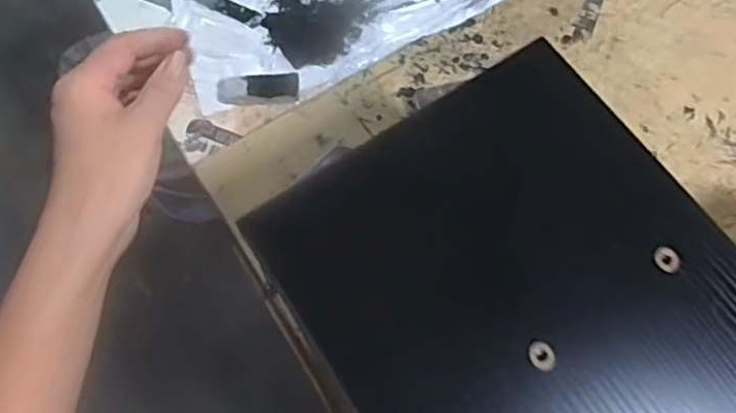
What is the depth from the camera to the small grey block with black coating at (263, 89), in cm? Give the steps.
Edge pixels: (217, 92), (299, 86)
Actual size across the view: about 7.8 cm
Size in the image = sqrt((299 - 217)^2 + (92 - 86)^2) = 82 px
Focal length: about 680 px
Distance from the camera = focal length * actual size / size in the image = 680 * 7.8 / 82 = 64.7 cm
